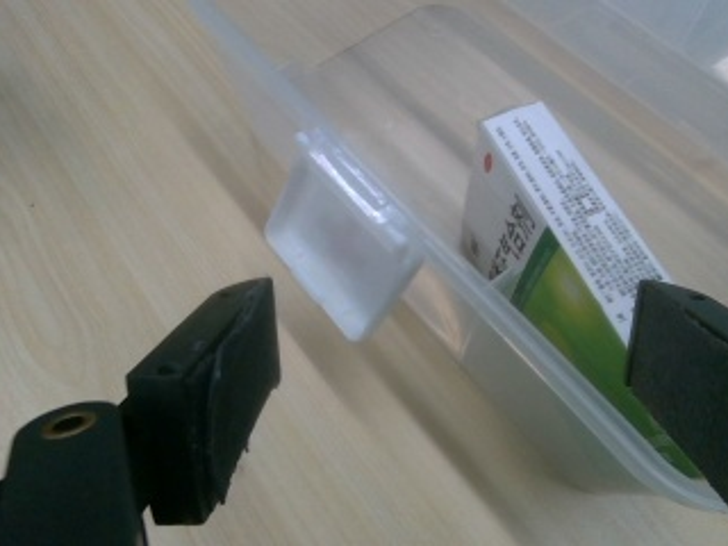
The direct distance between the green-and-white carton at <544, 244> and the surface at <39, 276> works out to 27 cm.
Checking the surface at <230, 153> against the surface at <681, 394>, the farther from the camera turns out to be the surface at <230, 153>.
From the camera's viewpoint, the farther of the surface at <96, 508> and the green-and-white carton at <544, 244> is the green-and-white carton at <544, 244>.
